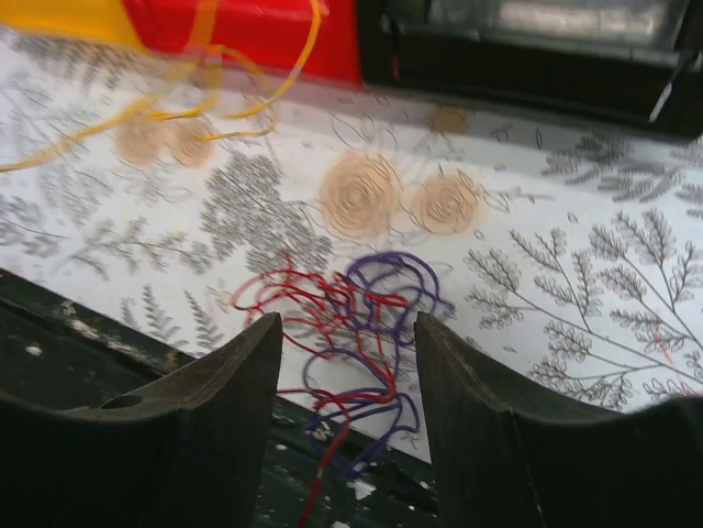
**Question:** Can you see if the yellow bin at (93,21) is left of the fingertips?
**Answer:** yep

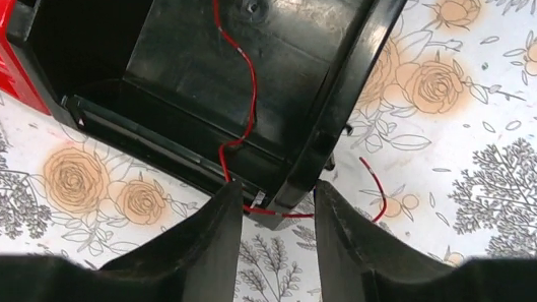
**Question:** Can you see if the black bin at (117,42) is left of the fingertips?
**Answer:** yep

